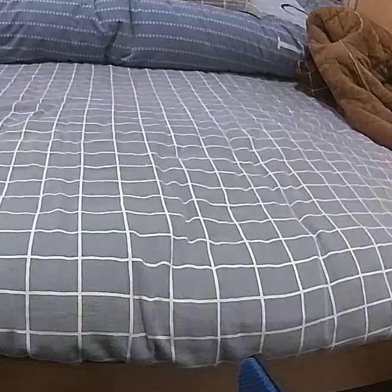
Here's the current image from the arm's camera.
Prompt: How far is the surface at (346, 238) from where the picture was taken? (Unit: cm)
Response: I'd estimate 45.5 cm.

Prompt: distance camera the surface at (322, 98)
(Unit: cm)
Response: Somewhere near 106.3 cm.

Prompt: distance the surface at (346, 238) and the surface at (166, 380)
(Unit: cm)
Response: Straight line: 29.2 cm.

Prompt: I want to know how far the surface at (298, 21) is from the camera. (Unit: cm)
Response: That's 114.0 cm.

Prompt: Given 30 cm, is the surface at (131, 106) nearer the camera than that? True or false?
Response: false

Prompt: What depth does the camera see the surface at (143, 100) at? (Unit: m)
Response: Approximately 0.763 m.

